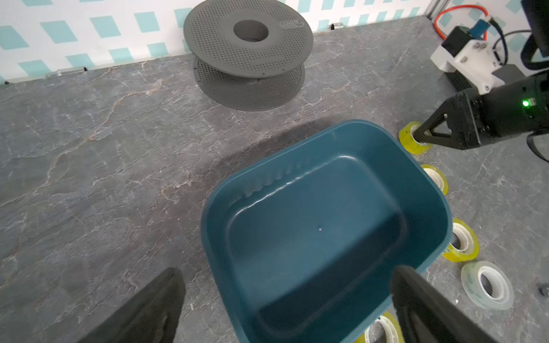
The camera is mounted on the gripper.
[INFO] measured depth of pixel (208,329): 22.6 cm
[INFO] pixel (127,309) depth (from camera): 7.4 cm
[INFO] pixel (402,306) camera distance: 8.9 cm
[INFO] pixel (324,107) range from camera: 36.7 cm
[INFO] real distance pixel (174,131) to pixel (208,329): 23.3 cm
[INFO] pixel (174,131) depth (from camera): 31.8 cm
